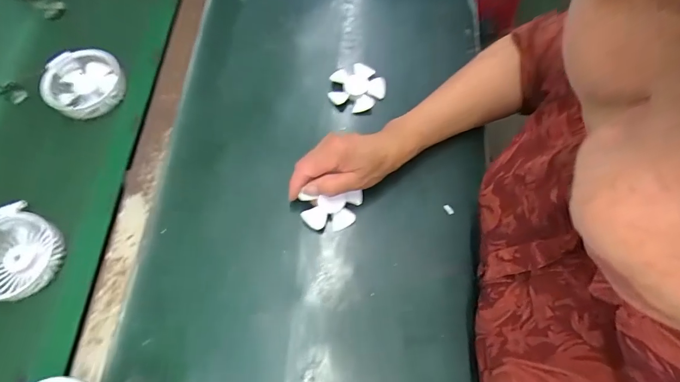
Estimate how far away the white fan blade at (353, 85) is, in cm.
51.1
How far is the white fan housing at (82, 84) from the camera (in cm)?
49.9
